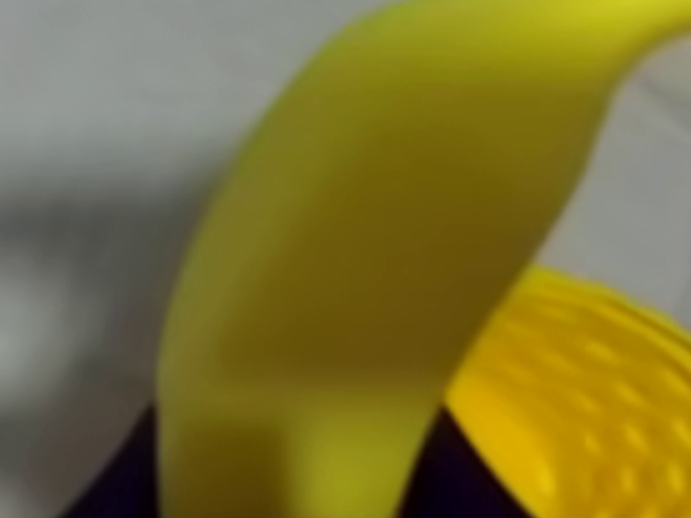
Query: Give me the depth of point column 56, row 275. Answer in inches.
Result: Roughly 13.0in.
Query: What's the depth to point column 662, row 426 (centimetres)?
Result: Roughly 31.1cm.
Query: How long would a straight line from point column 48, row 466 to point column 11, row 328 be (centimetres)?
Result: Roughly 4.9cm.
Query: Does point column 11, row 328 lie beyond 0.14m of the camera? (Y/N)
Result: Y.
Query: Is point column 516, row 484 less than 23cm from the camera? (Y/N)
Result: N.
